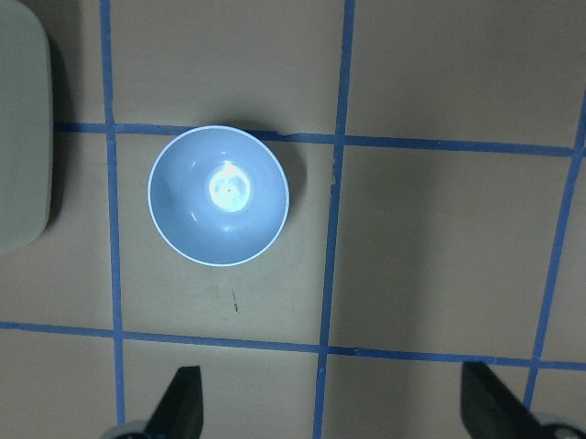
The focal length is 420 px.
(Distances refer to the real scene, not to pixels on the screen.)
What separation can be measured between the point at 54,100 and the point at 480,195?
454 mm

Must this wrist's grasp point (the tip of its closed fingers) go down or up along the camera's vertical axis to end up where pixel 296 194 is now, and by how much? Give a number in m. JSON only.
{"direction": "up", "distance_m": 0.086}

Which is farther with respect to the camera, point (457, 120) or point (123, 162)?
point (123, 162)

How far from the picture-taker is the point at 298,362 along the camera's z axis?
0.49 meters

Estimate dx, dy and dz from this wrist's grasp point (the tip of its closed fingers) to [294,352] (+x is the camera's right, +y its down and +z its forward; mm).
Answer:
(-14, 95, 331)

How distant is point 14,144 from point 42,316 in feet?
0.73

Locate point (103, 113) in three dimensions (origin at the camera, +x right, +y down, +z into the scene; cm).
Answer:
(-20.1, -11.2, 44.3)

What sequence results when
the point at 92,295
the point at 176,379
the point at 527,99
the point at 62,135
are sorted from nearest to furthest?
the point at 176,379 → the point at 527,99 → the point at 62,135 → the point at 92,295

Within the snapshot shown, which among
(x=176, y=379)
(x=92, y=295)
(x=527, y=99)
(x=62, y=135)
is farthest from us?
(x=92, y=295)

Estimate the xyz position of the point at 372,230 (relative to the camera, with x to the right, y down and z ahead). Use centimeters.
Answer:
(8.2, 1.0, 45.6)

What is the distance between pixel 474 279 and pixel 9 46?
0.50m

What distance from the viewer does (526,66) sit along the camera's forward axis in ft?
1.35

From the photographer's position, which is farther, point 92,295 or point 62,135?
point 92,295

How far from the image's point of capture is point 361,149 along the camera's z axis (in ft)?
1.44

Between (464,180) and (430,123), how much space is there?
0.226 ft

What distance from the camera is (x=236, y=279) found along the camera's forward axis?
478 mm

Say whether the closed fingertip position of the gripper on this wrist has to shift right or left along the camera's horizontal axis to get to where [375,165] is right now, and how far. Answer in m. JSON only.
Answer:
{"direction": "right", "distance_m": 0.071}

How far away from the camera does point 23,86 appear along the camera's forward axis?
382 millimetres

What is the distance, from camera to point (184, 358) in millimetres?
500

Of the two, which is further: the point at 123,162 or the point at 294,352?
the point at 294,352

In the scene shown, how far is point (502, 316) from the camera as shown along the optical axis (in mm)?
470

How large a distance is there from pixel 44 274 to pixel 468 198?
0.48m

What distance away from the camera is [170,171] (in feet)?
1.37

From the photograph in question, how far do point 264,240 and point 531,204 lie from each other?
0.28 m

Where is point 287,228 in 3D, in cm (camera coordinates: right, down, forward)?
(-0.9, 0.8, 46.3)

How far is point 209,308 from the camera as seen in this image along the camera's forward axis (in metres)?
0.49

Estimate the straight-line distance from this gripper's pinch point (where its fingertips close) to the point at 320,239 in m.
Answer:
0.30
